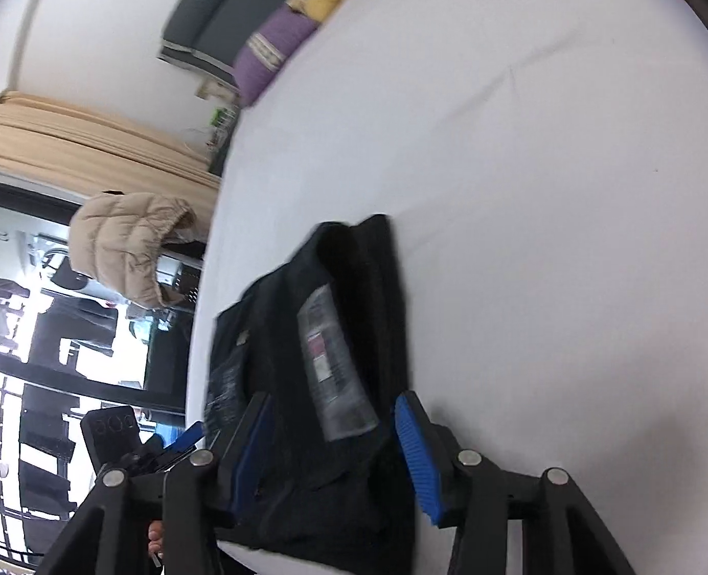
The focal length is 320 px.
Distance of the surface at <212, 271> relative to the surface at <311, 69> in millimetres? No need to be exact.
501

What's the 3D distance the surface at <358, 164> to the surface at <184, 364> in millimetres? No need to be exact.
1621

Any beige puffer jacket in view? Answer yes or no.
Yes

